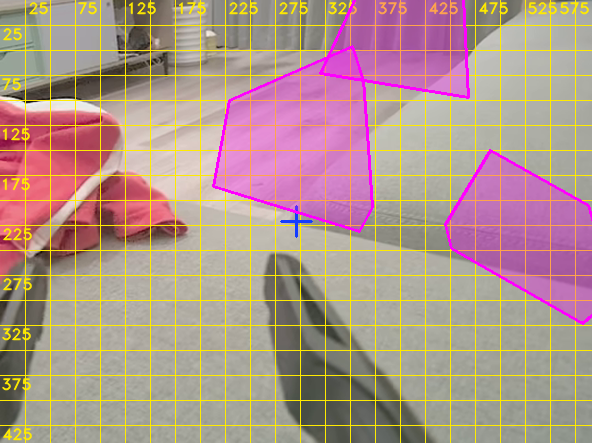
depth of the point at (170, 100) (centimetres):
261.1
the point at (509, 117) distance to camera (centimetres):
80.1
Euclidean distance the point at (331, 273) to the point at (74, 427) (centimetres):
21.0
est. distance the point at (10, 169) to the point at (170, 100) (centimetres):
229.8
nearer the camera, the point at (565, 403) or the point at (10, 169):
point at (565, 403)
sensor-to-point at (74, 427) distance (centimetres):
24.5
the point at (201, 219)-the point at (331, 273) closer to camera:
point at (331, 273)
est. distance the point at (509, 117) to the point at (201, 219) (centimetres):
48.7
